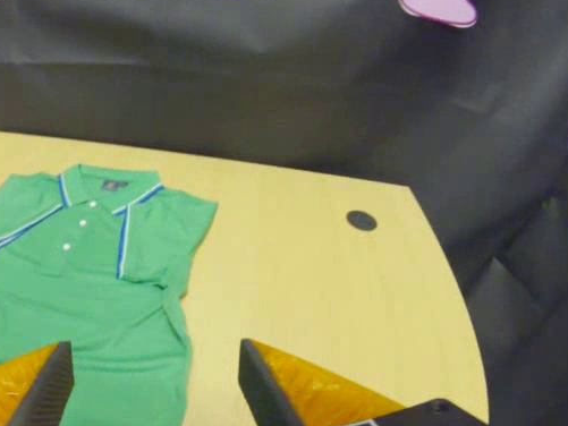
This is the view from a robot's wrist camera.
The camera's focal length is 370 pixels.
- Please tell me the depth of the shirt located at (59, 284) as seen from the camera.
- 351 mm
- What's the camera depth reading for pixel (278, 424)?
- 98 mm
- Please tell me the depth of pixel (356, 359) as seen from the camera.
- 367 mm
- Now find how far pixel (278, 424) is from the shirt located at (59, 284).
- 360 mm
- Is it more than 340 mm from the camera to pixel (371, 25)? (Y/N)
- Y
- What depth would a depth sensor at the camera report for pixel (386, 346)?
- 387 mm
